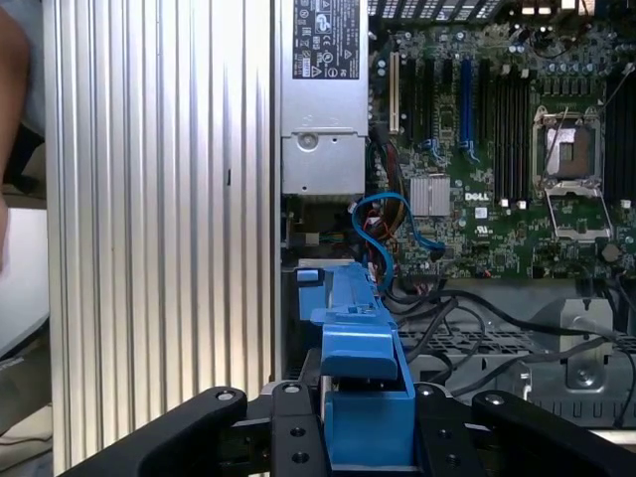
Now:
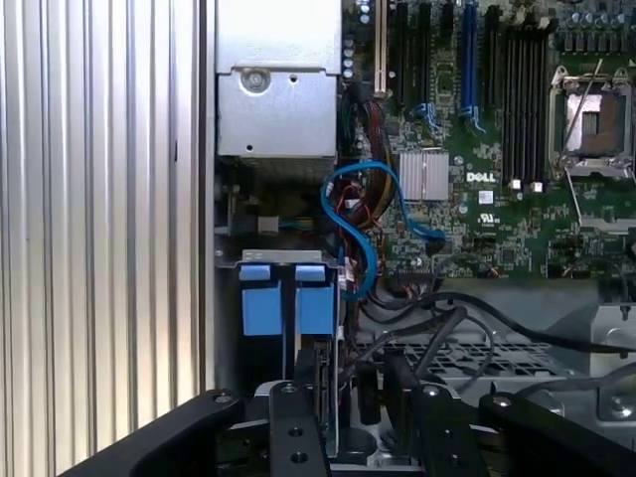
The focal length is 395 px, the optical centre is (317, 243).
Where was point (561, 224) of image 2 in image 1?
[543, 233]
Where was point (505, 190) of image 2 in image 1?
[496, 207]
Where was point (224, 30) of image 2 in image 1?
[286, 107]
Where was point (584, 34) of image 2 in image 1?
[560, 79]
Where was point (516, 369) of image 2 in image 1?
[503, 349]
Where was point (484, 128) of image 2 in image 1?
[478, 158]
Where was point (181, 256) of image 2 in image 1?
[235, 262]
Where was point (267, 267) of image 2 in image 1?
[316, 271]
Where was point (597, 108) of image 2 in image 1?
[572, 140]
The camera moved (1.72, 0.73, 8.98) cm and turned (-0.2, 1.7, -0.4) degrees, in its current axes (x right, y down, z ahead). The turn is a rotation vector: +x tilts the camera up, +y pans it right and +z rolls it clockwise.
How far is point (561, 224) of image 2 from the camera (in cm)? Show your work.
In image 1: (543, 233)
Lens distortion: small
Without the rotation = (543, 233) rotated by (0.2, -1.7, 0.4) degrees = (528, 233)
Shift in x = 528 - 561 = -33 px
Pixels from centre = 528 - 317 = 211 px
Depth = (focal length * move right - pixels from centre * move ahead) / shift = (395 * 1.72 - 211 * 8.98) / (-33) = (679.4 - 1894.78) / (-33) = -1215.38 / (-33) = 36.8 cm
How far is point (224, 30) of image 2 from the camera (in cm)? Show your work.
In image 1: (286, 107)
Lens distortion: small
Without the rotation = (286, 107) rotated by (0.2, -1.7, 0.4) degrees = (275, 105)
Shift in y = 105 - 30 = 75 px
Pixels from centre = 105 - 243 = -138 px
Depth = (focal length * move down - pixels from centre * move ahead) / shift = (395 * 0.73 - (-138) * 8.98) / 75 = (288.35 - (-1239.24)) / 75 = 1527.59 / 75 = 20.4 cm
